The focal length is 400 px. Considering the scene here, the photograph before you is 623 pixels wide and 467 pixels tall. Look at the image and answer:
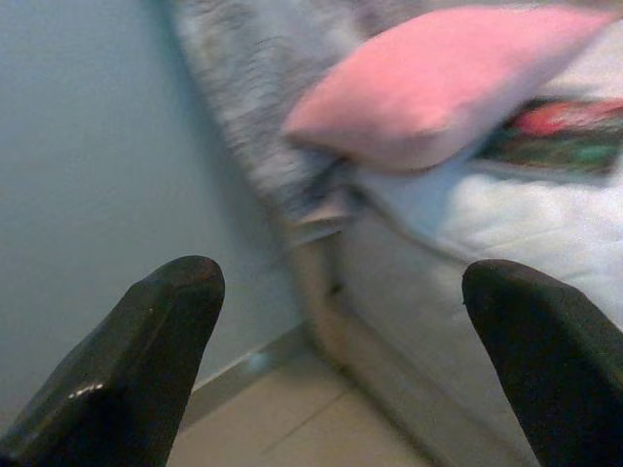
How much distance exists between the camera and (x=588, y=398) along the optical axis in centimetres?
6.2

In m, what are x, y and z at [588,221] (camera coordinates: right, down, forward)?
(0.266, -0.014, 0.381)

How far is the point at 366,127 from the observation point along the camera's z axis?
457 millimetres

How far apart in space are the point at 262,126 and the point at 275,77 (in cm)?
7.9

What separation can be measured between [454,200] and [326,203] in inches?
8.24

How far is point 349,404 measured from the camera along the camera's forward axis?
892mm

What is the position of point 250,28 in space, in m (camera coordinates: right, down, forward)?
(-0.093, -0.304, 0.578)

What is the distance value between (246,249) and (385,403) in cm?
42.0

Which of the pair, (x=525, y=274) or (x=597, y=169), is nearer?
(x=525, y=274)

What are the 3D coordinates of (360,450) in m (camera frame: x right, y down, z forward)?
(0.096, 0.443, 0.814)

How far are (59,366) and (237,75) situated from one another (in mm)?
578

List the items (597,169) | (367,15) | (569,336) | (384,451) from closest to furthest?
1. (569,336)
2. (597,169)
3. (367,15)
4. (384,451)

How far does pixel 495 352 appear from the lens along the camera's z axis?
0.297 feet

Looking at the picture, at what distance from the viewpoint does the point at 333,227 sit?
619mm

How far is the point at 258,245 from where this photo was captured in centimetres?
85.3

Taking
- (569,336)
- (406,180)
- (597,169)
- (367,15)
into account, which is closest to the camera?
(569,336)

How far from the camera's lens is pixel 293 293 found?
3.099ft

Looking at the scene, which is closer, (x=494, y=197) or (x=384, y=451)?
(x=494, y=197)

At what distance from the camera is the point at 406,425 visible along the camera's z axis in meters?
0.75

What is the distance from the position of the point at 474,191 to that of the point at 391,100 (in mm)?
142

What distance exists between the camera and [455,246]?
445 millimetres

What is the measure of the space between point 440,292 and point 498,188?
5.39 inches

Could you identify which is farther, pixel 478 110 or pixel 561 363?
pixel 478 110
